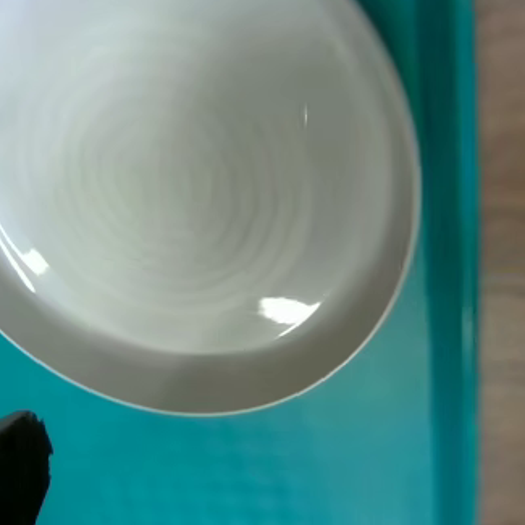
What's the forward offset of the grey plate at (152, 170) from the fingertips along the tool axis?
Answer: Around 0.110 m to go.
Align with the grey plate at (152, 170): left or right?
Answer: I'd say left.
